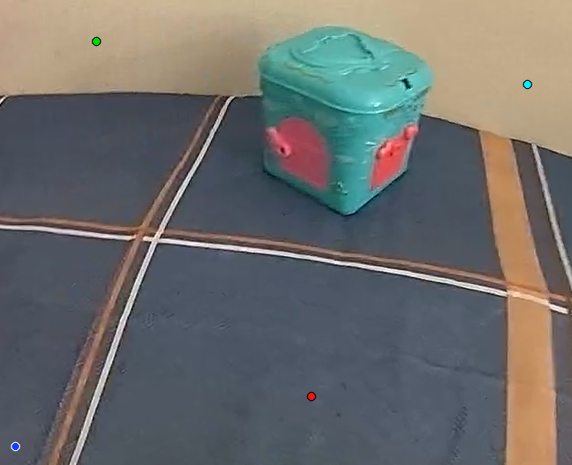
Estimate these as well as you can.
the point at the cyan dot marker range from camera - 37.4 centimeters.
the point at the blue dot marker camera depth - 21.0 centimeters.
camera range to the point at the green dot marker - 40.1 centimeters.
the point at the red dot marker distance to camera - 23.5 centimeters.
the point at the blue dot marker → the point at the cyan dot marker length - 40.8 centimeters.
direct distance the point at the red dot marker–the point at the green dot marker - 32.8 centimeters.
